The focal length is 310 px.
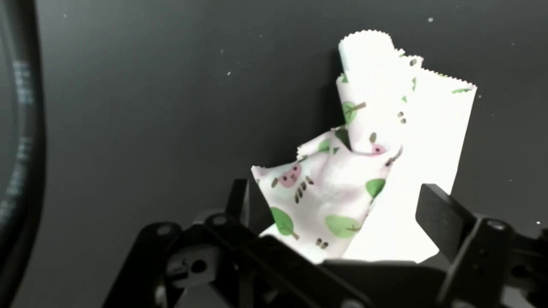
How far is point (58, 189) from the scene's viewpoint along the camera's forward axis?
210 millimetres

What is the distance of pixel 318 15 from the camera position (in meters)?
0.18

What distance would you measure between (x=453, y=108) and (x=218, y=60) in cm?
14.9

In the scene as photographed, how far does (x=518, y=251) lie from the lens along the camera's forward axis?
4.36 inches

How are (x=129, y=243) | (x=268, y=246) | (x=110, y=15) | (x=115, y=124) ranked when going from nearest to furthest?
(x=268, y=246), (x=110, y=15), (x=115, y=124), (x=129, y=243)

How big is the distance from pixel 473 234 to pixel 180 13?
0.18 m

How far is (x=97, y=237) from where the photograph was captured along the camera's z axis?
0.735 feet

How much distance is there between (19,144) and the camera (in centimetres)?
19.9

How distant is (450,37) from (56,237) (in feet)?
0.96

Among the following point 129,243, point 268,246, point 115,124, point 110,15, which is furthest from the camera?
point 129,243

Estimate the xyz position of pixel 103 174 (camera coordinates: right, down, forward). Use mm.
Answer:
(-114, 13, 208)

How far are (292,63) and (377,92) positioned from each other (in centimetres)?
5.5

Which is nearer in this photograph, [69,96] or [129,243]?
[69,96]

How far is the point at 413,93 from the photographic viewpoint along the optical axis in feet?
0.63

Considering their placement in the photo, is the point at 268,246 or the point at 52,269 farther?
the point at 52,269

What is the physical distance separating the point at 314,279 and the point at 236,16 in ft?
0.50

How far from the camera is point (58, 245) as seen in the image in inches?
8.85

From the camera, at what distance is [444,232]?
13.5cm

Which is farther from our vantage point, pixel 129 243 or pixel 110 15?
pixel 129 243

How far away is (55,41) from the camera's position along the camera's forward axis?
0.589ft

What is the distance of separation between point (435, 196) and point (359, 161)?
3.9 centimetres

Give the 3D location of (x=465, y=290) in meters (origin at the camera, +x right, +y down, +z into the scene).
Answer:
(0.045, 0.032, 0.075)

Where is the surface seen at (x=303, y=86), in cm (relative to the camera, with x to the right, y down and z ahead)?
(1.7, -4.3, 19.5)
